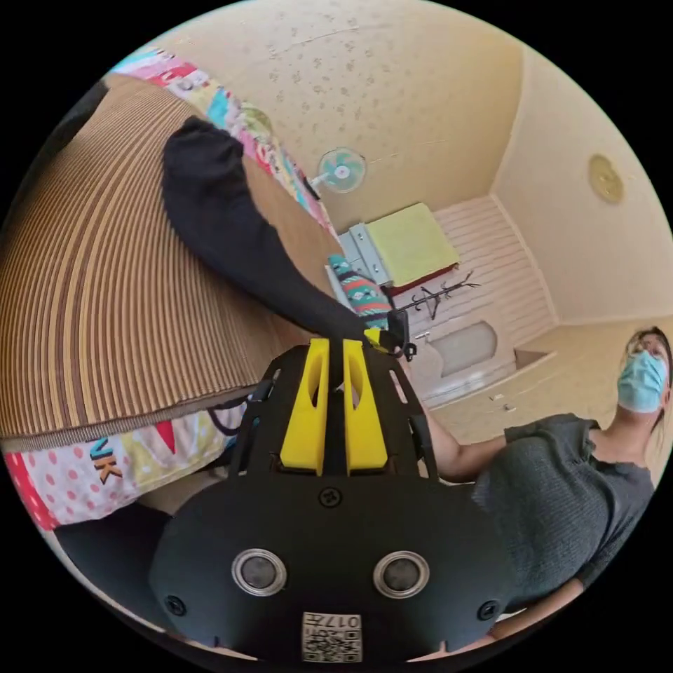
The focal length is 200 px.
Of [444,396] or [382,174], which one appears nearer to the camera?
[382,174]

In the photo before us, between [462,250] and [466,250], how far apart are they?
0.206ft

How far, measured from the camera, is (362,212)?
6.960ft

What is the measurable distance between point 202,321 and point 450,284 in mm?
2699

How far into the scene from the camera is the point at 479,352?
86.41 inches

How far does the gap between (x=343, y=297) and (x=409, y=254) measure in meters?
1.800

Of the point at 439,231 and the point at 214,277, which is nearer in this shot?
the point at 214,277

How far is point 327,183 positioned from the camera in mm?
1262

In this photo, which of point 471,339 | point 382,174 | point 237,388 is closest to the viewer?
point 237,388

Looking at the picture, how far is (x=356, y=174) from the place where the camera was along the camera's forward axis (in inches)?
47.34

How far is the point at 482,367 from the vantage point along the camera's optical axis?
218.4 cm

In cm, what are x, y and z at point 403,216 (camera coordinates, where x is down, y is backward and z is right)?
(-160.2, -215.2, 81.6)

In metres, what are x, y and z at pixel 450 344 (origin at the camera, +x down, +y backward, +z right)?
(0.037, -2.316, 1.428)

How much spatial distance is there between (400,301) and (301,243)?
199.5 cm

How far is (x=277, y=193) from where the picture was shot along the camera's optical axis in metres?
0.656

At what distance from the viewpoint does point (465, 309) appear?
222.9 cm

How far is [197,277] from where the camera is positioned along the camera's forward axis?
238 millimetres

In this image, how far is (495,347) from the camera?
211.8 centimetres

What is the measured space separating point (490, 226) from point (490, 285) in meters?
0.932

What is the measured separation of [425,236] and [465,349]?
4.984 feet

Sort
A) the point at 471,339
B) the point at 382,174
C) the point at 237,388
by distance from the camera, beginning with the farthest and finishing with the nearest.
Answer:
1. the point at 471,339
2. the point at 382,174
3. the point at 237,388

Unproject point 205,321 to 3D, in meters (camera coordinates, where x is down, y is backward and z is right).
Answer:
(-0.028, -0.236, -0.187)

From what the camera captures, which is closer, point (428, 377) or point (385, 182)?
point (385, 182)
